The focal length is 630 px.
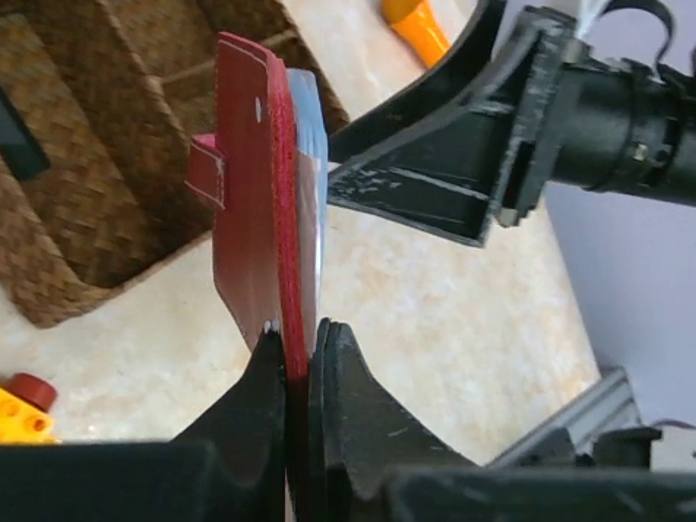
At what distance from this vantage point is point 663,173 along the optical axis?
0.299 meters

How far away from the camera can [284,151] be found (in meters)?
0.123

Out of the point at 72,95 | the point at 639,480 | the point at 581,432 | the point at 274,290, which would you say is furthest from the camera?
the point at 581,432

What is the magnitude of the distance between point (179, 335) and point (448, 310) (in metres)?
0.317

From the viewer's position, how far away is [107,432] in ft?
1.242

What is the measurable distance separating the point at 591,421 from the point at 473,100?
65.3 centimetres

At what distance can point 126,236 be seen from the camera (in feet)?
1.375

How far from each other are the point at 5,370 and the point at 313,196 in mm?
302

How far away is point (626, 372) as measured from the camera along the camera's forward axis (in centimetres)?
90.8

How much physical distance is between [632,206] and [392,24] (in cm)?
41.0

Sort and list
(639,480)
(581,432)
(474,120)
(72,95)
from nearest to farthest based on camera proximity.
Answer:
(639,480)
(474,120)
(72,95)
(581,432)

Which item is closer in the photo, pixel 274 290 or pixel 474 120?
pixel 274 290

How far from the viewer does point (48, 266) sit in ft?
1.020

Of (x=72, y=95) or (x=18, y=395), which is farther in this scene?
(x=72, y=95)

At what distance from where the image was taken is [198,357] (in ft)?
1.435

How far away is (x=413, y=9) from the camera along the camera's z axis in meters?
0.684

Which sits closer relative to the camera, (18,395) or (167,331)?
(18,395)

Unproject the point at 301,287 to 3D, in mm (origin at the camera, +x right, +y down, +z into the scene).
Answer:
(-9, 5, 123)

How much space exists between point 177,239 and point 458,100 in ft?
0.752

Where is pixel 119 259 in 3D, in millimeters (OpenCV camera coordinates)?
(-153, -1, 412)

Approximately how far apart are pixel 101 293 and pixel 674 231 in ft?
2.461

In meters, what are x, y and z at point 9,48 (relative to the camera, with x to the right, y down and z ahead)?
(-0.218, -0.136, 0.390)

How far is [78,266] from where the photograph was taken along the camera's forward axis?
39.0 cm
